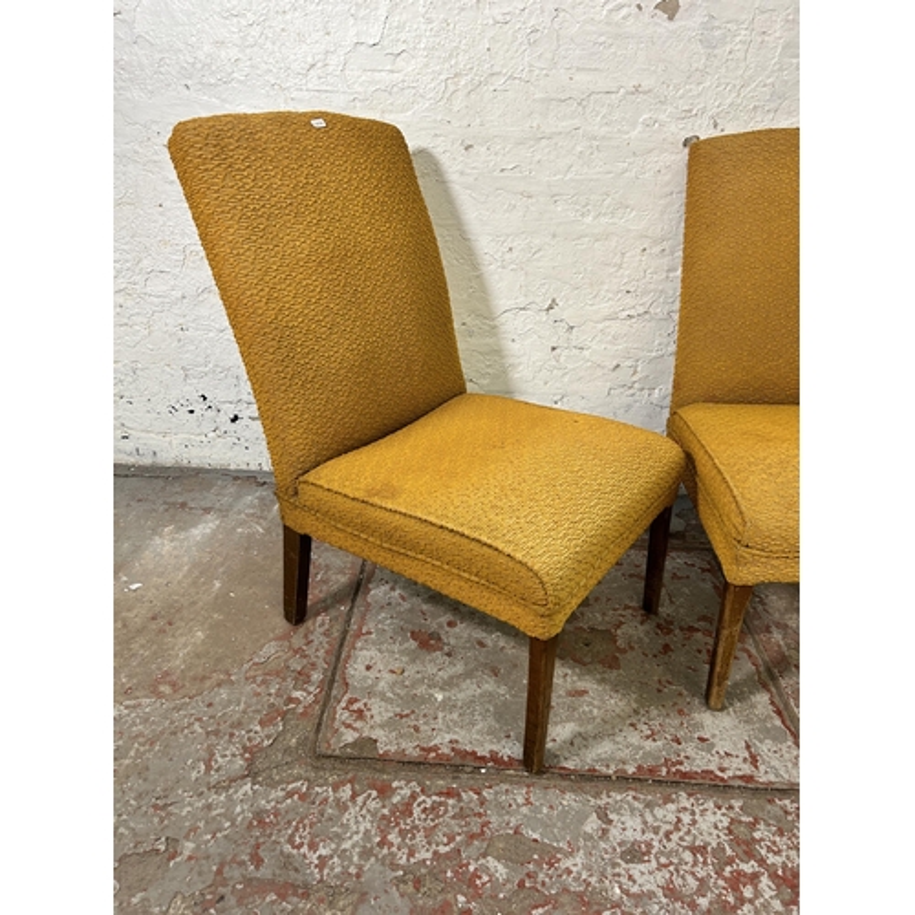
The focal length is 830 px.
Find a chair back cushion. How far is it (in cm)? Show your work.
Location: (322, 277)
Endpoints: (268, 116), (377, 438)
Span in the image = sqrt((377 - 268)^2 + (438 - 116)^2) = 340 px
Physical span ≈ 52.9 cm
Depth = focal length * physical span / span in the image = 830 * 52.9 / 340 = 129.1 cm
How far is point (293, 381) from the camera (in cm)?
125.2
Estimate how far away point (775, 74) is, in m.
1.48
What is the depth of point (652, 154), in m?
1.55
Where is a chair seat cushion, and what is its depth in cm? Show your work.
Location: (496, 504)
Endpoints: (284, 507), (672, 500)
Span in the image = sqrt((672 - 284)^2 + (507 - 500)^2) = 388 px
Physical span ≈ 56.4 cm
Depth = focal length * physical span / span in the image = 830 * 56.4 / 388 = 120.6 cm
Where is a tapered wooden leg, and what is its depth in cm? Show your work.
Location: (538, 701)
Endpoints: (531, 773), (544, 641)
Span in the image = sqrt((544 - 531)^2 + (773 - 641)^2) = 133 px
Physical span ≈ 18.7 cm
Depth = focal length * physical span / span in the image = 830 * 18.7 / 133 = 116.7 cm
